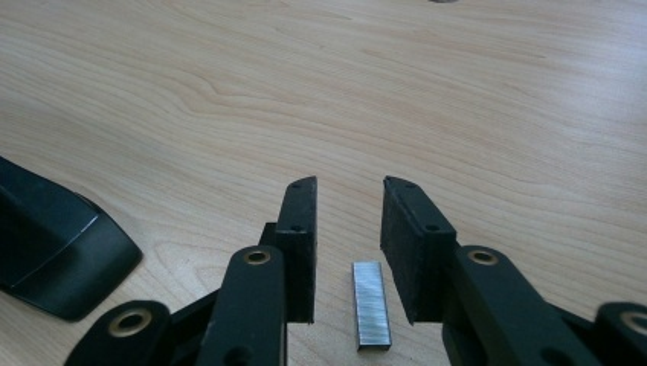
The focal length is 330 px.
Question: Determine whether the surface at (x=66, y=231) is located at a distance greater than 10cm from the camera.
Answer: yes

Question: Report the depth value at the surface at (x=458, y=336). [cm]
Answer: approx. 6.7cm

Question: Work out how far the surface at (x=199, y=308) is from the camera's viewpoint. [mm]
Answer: approx. 66mm

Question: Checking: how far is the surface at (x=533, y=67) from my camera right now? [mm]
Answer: approx. 268mm

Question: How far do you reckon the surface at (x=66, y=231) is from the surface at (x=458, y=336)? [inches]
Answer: approx. 6.7in

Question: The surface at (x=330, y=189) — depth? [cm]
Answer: approx. 18.7cm

